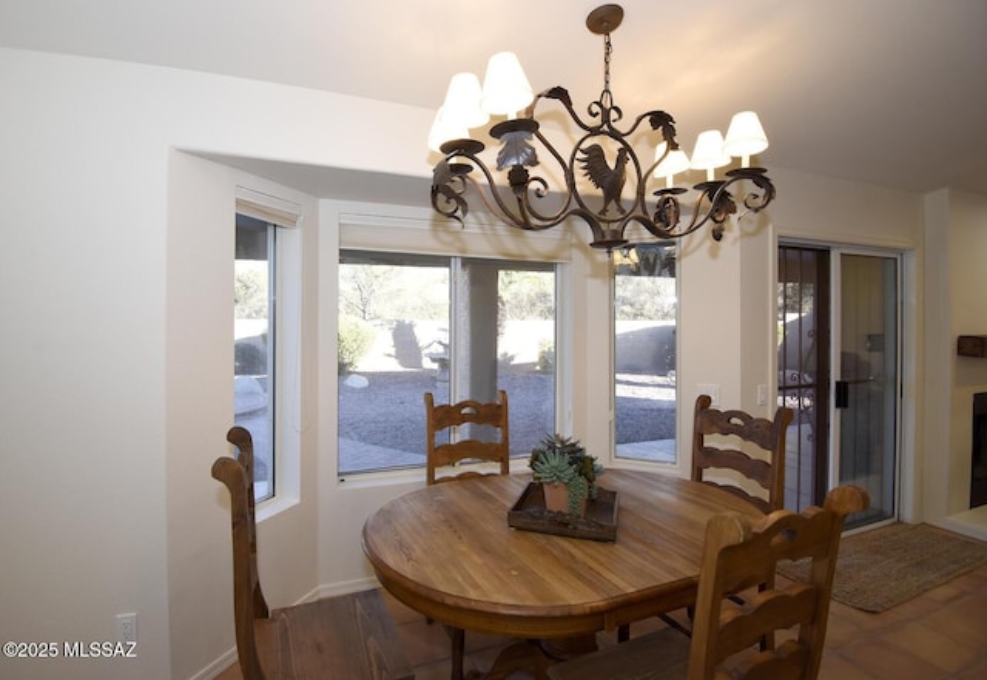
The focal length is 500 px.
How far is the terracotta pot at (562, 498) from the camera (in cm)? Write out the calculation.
Opposite edges: (544, 496), (587, 500)
Actual size ≈ 14.6 cm
Size in the image = √((587 - 544)² + (500 - 496)²) = 43 px
Depth = focal length · actual size / size in the image = 500 · 14.6 / 43 = 169.8 cm
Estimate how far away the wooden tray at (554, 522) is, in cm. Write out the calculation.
Opposite edges: (507, 511), (618, 523)
Actual size ≈ 36.0 cm
Size in the image = √((618 - 507)² + (523 - 511)²) = 112 px
Depth = focal length · actual size / size in the image = 500 · 36.0 / 112 = 160.7 cm
